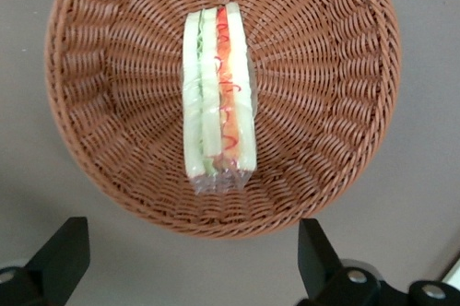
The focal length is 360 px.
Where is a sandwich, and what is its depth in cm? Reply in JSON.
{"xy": [219, 100], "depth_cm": 24.4}
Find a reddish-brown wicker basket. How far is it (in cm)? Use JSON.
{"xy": [110, 11], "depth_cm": 32.2}
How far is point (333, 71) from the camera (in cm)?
33.1
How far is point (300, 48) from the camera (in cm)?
32.2
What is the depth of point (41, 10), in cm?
34.1
